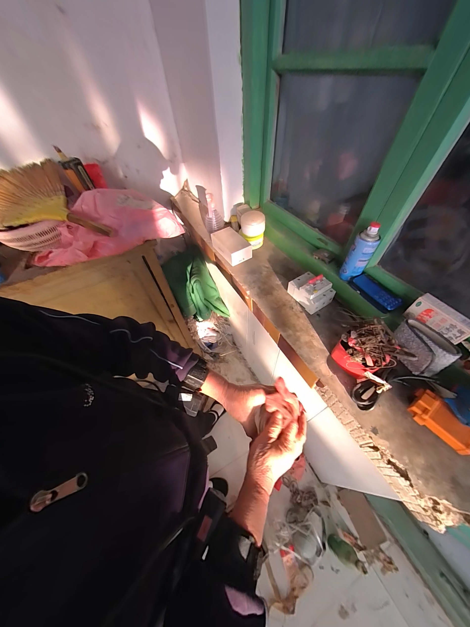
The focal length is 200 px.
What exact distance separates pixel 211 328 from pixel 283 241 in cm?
79.1

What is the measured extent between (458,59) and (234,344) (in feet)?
4.446

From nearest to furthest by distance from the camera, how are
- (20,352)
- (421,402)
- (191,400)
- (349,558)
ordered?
(20,352)
(191,400)
(421,402)
(349,558)

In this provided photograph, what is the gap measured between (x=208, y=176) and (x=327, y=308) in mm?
1045

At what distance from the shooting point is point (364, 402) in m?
0.413

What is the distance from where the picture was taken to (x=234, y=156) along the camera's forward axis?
0.659 meters

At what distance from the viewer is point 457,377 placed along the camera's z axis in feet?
1.260

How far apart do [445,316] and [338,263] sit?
0.911 ft

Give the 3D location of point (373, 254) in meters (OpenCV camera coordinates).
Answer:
(0.354, -0.152, 0.507)

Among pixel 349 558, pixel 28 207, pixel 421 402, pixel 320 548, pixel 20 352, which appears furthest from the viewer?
pixel 320 548

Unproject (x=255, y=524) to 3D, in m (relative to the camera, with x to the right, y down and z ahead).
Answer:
(0.028, 0.285, 0.267)

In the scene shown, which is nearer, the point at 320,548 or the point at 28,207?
the point at 28,207

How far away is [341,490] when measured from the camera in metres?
0.970

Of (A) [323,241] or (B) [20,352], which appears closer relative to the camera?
(B) [20,352]

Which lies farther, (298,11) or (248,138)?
(248,138)

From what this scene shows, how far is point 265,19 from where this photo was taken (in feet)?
1.385

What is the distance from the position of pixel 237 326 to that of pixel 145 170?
3.309 feet

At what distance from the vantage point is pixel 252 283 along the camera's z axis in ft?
2.196

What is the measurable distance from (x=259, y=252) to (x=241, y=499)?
0.723m

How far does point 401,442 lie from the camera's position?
38.9cm

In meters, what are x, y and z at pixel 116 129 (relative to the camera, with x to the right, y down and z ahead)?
(-0.605, -0.943, 1.013)

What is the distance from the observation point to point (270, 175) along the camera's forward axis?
0.760 metres

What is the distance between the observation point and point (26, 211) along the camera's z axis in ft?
1.950
